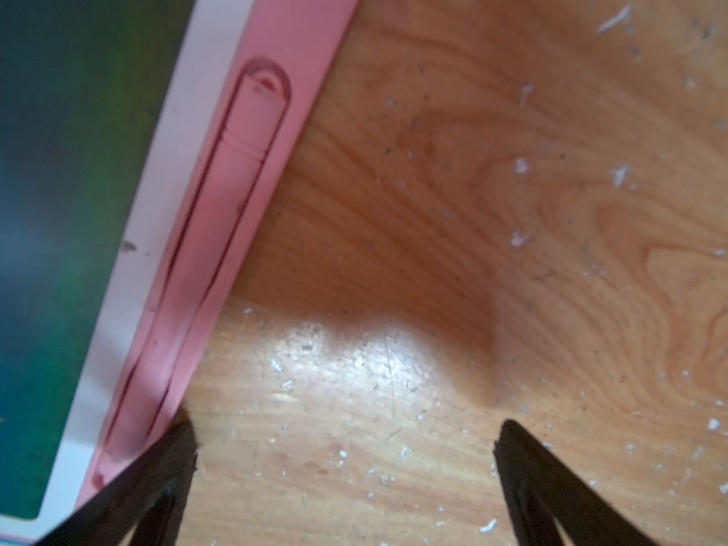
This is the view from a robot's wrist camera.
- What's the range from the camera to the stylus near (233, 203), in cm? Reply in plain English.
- It's roughly 6.5 cm from the lens.
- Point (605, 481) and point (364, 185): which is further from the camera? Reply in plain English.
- Point (605, 481) sits farther back.
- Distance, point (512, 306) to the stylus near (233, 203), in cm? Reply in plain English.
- ~7.7 cm
